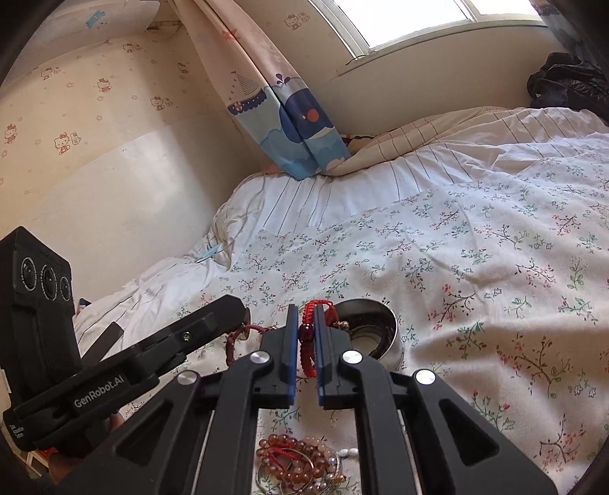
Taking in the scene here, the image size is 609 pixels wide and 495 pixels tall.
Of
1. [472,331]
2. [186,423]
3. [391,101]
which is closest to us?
[186,423]

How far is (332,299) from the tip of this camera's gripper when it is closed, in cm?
21.3

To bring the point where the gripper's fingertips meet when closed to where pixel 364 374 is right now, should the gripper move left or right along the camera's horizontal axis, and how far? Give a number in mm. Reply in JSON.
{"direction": "right", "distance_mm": 18}

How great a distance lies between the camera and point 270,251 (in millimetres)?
662

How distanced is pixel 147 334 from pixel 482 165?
0.84 m

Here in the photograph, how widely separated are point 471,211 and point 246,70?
996 mm

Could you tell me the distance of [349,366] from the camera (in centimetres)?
7.4

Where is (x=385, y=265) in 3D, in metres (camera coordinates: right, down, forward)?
(0.118, 0.015, 0.334)

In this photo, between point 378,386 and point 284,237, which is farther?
point 284,237

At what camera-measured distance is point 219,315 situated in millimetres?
119

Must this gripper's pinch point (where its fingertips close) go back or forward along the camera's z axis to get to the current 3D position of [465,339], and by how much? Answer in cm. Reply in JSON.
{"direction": "forward", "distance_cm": 4.1}

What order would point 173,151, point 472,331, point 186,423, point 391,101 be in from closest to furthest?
point 186,423 < point 472,331 < point 391,101 < point 173,151

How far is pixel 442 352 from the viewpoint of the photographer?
0.19 metres

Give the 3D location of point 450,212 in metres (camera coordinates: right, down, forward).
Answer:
(0.252, -0.075, 0.347)

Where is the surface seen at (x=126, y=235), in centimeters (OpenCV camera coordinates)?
(-65.2, -7.4, 66.7)

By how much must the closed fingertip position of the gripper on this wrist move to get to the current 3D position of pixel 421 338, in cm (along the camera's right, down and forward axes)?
(12.4, 5.3, 9.0)

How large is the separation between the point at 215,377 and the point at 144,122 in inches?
45.52

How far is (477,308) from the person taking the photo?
18.3cm

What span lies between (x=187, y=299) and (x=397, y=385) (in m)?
0.52

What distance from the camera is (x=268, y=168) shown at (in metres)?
0.99

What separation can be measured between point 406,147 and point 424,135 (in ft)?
0.27

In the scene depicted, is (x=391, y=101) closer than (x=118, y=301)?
No

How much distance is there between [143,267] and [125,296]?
0.23 meters

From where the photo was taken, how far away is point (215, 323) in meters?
0.12

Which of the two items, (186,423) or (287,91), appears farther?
(287,91)

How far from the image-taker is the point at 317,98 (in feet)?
3.00

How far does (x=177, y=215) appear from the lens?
0.85m
